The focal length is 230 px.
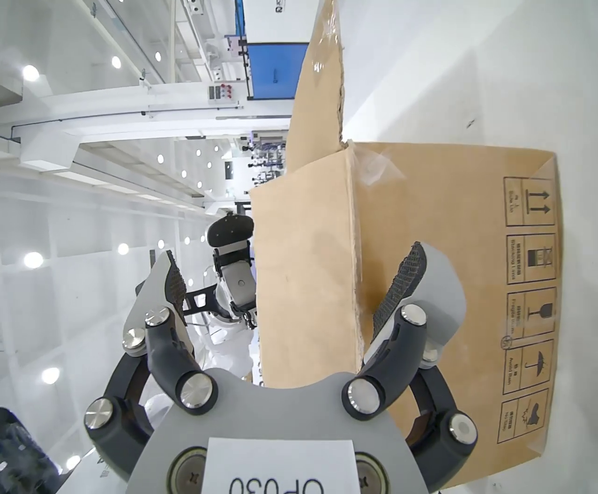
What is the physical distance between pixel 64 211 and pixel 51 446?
3.784 m

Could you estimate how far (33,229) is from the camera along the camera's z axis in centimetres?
332.5

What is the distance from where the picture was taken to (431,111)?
9.92 inches

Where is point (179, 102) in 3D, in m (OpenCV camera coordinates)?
(-1.824, -2.408, 3.831)

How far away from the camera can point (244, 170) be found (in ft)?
20.704

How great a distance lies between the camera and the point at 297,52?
3254mm

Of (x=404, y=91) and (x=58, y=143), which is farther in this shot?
(x=58, y=143)

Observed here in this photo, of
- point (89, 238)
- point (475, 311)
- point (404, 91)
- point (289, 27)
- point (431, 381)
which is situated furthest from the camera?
point (89, 238)

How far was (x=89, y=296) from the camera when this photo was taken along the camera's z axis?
162.41 inches

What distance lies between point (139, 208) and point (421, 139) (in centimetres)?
640.1

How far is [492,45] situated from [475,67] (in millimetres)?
22

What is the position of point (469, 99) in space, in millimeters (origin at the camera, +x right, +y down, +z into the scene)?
(181, -138, 199)

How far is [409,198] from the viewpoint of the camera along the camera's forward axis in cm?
15.8

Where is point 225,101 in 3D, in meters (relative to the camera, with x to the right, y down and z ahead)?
(-1.084, -2.542, 4.034)

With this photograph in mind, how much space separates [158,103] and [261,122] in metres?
1.772

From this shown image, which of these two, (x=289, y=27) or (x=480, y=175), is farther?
(x=289, y=27)

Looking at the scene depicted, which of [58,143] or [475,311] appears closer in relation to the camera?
[475,311]

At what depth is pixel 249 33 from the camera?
2.904 m

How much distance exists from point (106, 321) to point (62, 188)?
2602 millimetres

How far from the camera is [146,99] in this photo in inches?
143.13

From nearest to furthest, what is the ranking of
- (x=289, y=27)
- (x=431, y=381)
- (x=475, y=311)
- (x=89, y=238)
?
(x=431, y=381) < (x=475, y=311) < (x=289, y=27) < (x=89, y=238)

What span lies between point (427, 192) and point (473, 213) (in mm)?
39

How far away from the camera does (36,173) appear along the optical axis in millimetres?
3392
